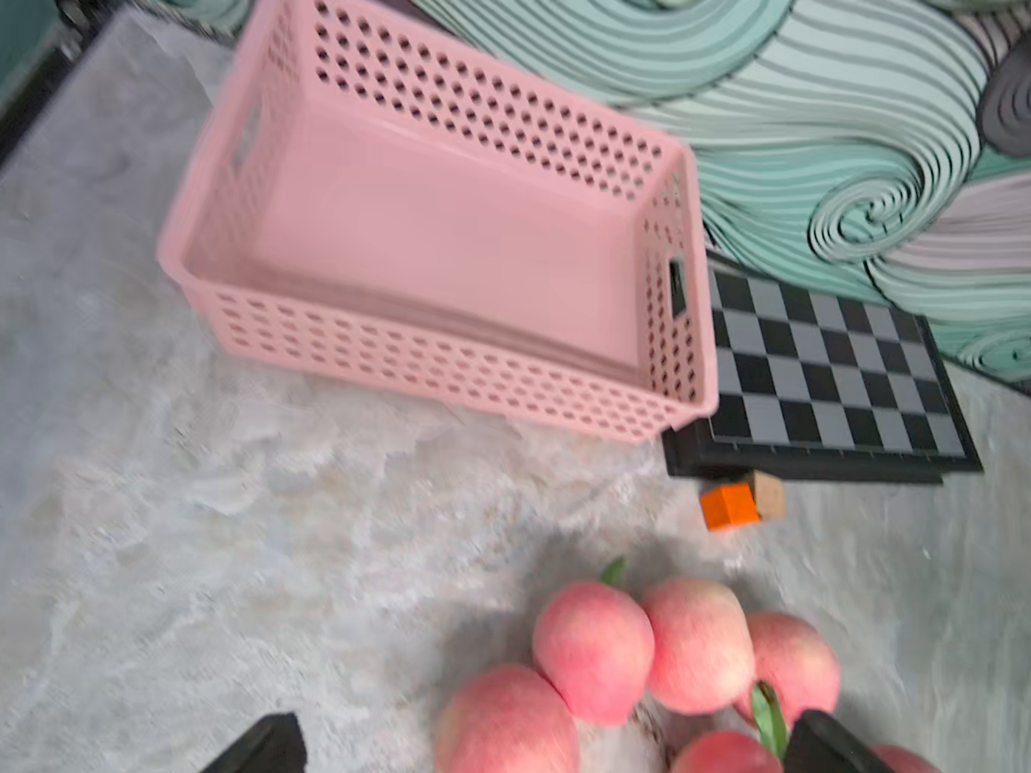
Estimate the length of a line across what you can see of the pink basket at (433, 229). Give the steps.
True size: about 34.5 cm
Edge pixels: (193, 155), (706, 268)
Apparent size = sqrt((706 - 193)^2 + (268 - 155)^2) = 525 px
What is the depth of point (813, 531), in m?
0.452
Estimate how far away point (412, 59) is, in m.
0.386
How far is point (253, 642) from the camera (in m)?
0.285
